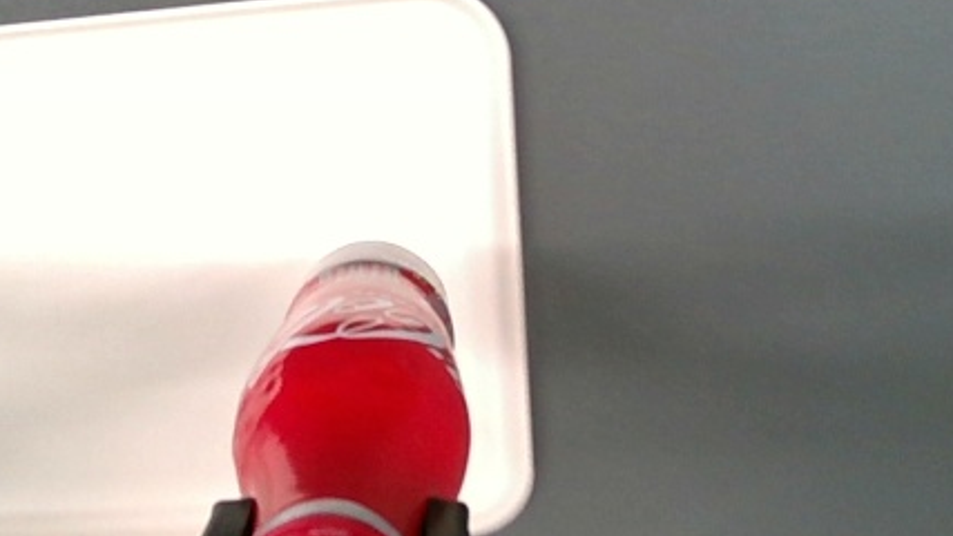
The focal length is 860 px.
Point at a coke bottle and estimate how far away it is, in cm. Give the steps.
Location: (351, 429)
Edge pixels: (241, 490), (425, 506)
Size in pixels = sqrt((425 - 241)**2 + (506 - 490)**2) = 185 px
Real size ~ 3.3 cm
Depth = focal length * real size / size in pixels = 860 * 3.3 / 185 = 15.3 cm
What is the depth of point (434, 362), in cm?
18.0
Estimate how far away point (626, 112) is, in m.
0.397
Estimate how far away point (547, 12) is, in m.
0.388
